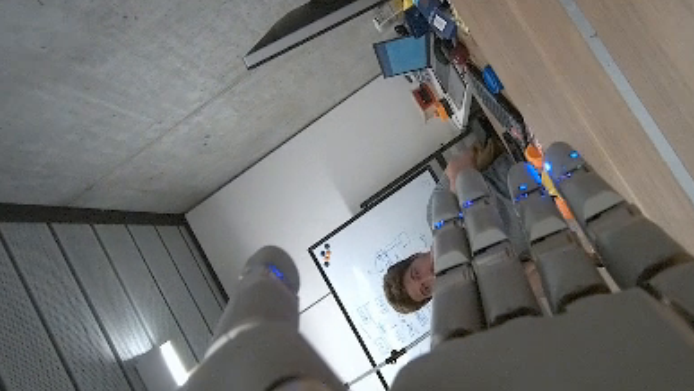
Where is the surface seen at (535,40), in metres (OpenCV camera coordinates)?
(0.199, -0.150, 0.397)

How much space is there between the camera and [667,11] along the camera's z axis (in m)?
0.228

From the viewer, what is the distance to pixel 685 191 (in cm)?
29.9

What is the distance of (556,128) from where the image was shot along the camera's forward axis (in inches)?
18.19

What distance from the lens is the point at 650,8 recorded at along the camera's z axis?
23.9 cm

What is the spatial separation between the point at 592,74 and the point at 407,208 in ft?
5.728

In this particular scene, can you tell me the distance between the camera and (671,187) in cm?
31.4

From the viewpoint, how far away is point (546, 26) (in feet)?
1.201

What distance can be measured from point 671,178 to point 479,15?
29.1cm

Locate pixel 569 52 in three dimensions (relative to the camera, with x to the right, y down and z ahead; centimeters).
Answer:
(21.1, -12.4, 35.2)

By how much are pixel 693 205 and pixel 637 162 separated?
6.1 cm

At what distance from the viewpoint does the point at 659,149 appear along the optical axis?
30.5 centimetres

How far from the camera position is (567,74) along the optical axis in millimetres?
375

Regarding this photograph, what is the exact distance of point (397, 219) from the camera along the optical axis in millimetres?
2089

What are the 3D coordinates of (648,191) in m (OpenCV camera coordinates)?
(0.300, -0.005, 0.351)

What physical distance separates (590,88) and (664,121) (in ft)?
0.270
